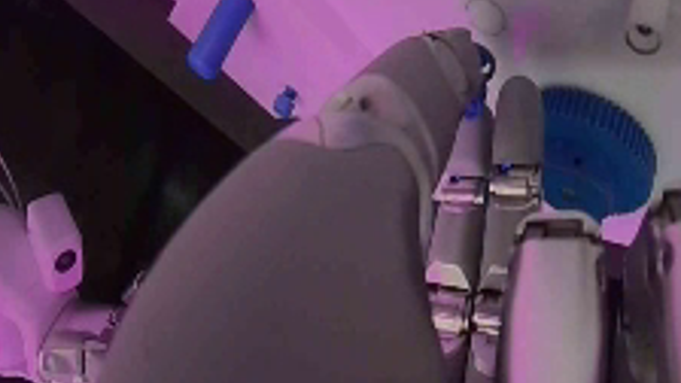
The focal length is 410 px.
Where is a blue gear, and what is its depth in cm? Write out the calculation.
Position in the image: (600, 153)
Edge pixels: (598, 97), (601, 221)
Size in the image = sqrt((601 - 598)^2 + (221 - 97)^2) = 124 px
True size ≈ 4.0 cm
Distance = focal length * true size / size in the image = 410 * 4.0 / 124 = 13.2 cm
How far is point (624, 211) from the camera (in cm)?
14.6
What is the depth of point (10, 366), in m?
0.237
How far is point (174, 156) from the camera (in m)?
0.799
